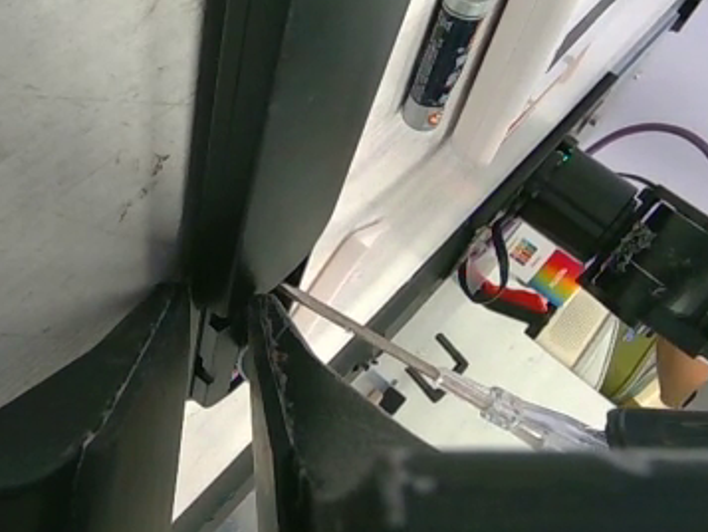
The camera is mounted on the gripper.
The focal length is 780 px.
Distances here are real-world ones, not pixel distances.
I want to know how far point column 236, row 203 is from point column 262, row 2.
Approx. 3.7 centimeters.
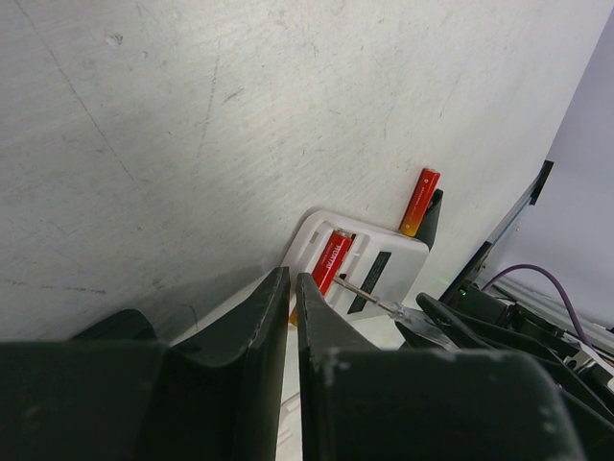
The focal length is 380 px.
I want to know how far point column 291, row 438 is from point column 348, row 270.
Approx. 17.4 centimeters.
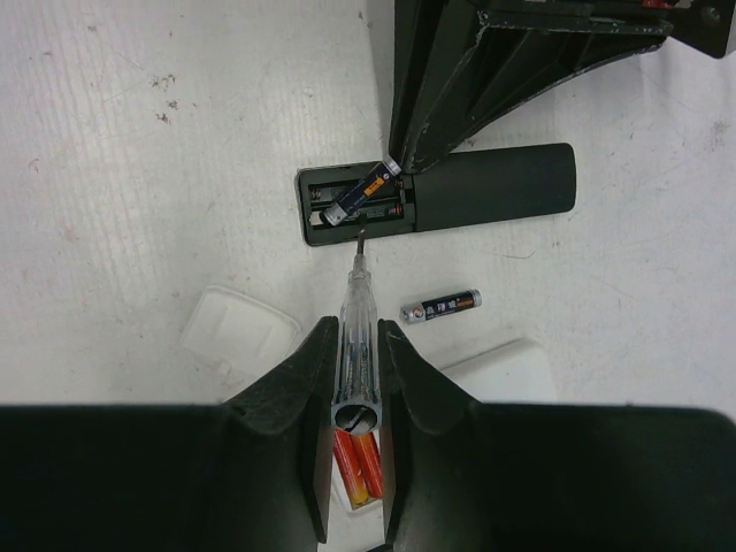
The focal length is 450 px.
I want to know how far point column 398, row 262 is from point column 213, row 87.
Approx. 12.3 centimeters.
